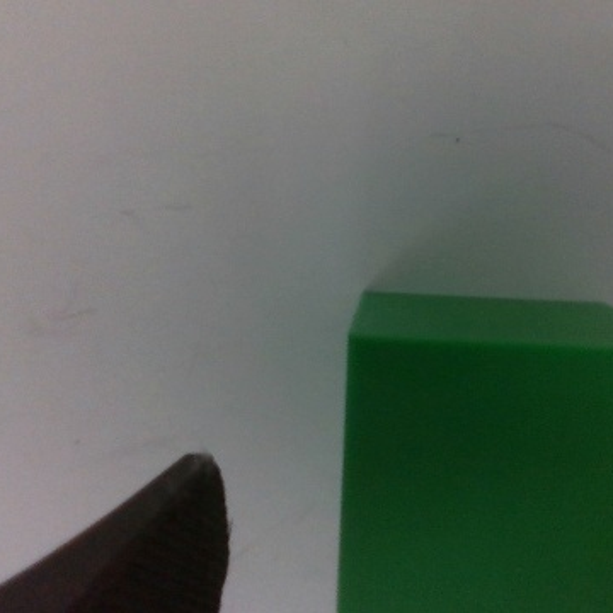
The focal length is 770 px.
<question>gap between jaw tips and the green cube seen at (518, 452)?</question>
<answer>1.4 cm.</answer>
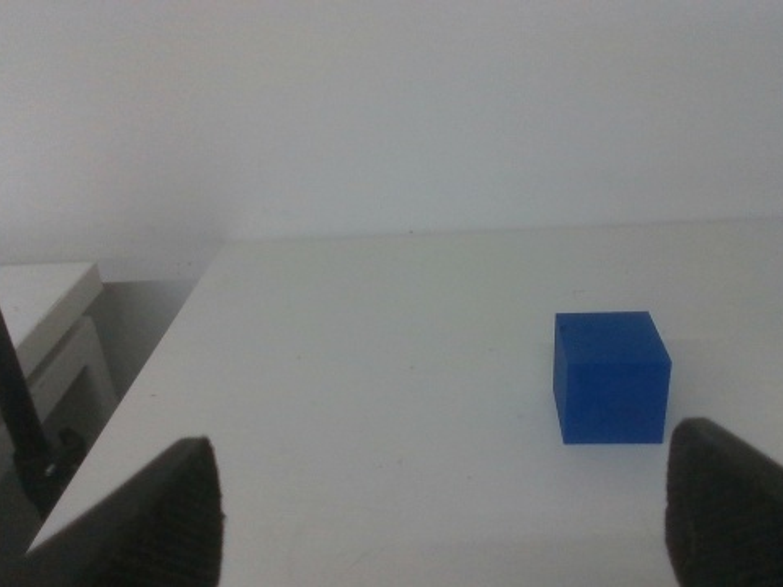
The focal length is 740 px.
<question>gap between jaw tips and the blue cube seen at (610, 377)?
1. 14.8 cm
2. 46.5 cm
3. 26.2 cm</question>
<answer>3</answer>
